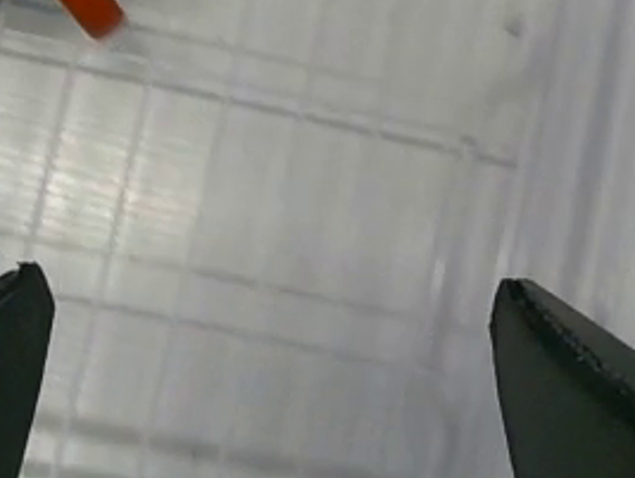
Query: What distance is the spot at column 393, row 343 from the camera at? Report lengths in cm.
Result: 36.5
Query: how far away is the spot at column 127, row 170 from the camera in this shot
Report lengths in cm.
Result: 35.1
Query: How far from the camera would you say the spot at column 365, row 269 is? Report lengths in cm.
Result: 36.4
